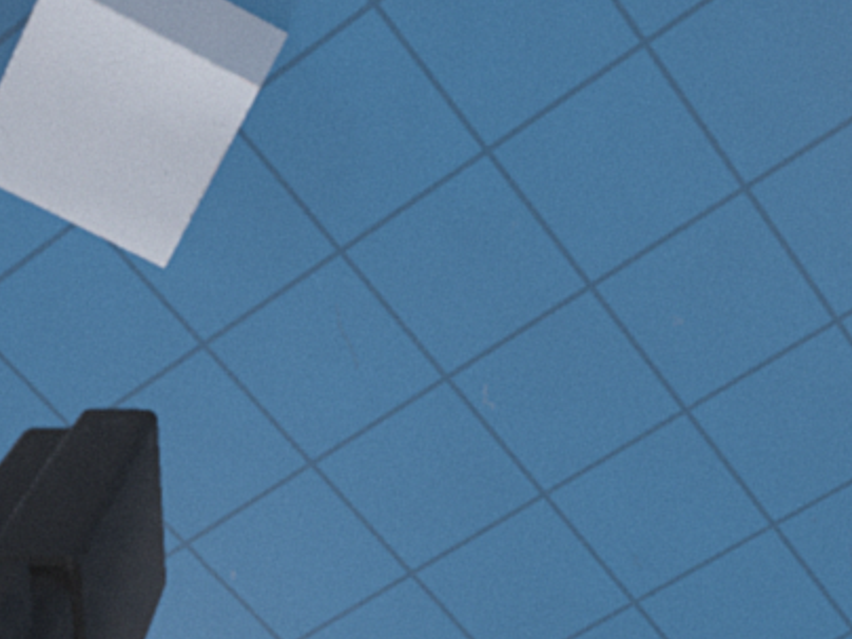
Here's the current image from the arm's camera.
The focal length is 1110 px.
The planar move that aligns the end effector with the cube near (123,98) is 2.0 in left and 1.3 in up.
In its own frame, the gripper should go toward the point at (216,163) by 1.5 in left and 1.0 in up.
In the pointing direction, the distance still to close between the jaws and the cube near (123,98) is 1.9 in.
